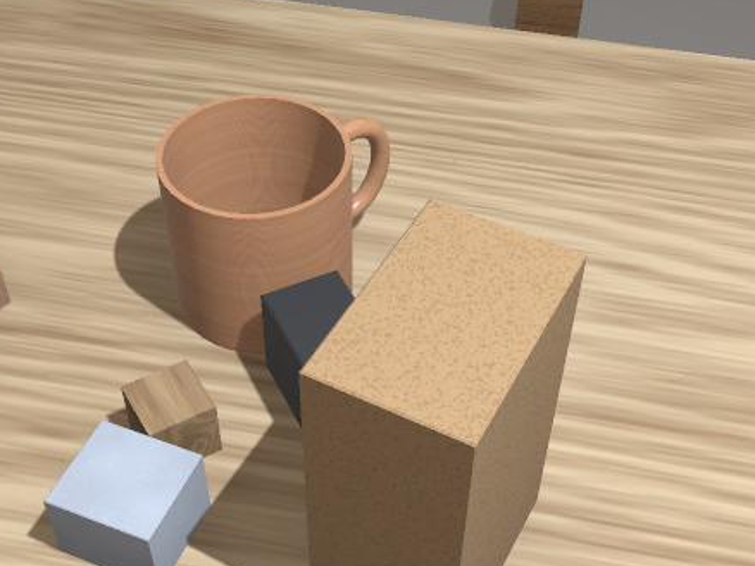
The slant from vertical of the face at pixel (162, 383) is 90 deg.
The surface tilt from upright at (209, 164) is 0 deg.
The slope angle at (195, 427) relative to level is 89 deg.
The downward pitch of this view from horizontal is 45 deg.
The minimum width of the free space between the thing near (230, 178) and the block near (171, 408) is 3.6 cm.
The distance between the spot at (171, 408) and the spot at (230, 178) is 14.1 cm.
